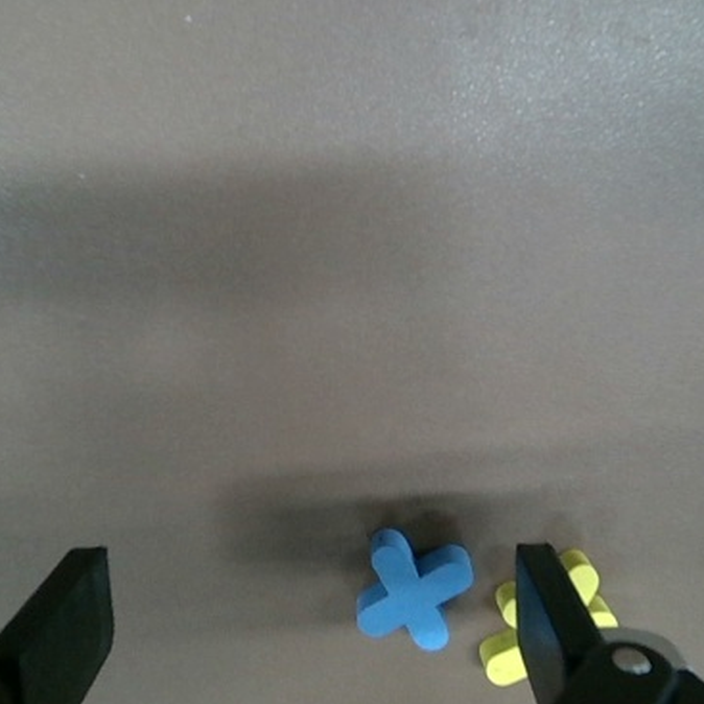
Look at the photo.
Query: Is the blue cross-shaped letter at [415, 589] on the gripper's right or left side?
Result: right
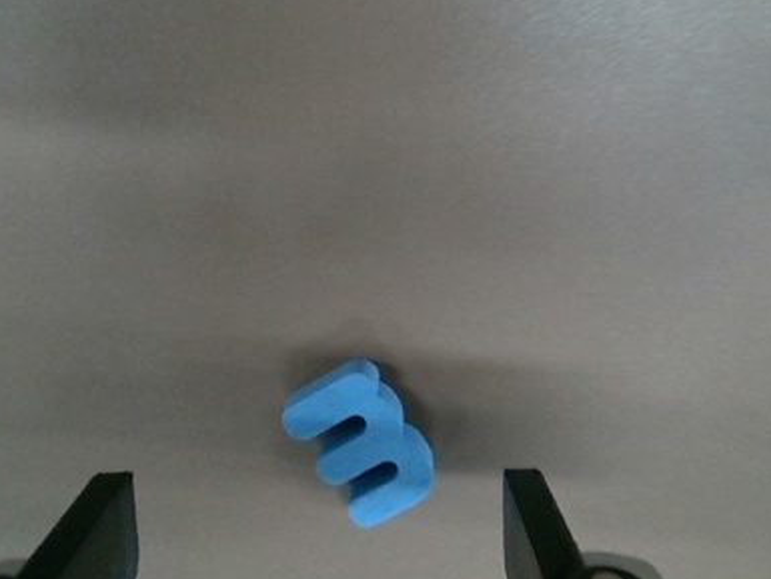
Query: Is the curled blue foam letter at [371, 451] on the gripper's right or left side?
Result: right
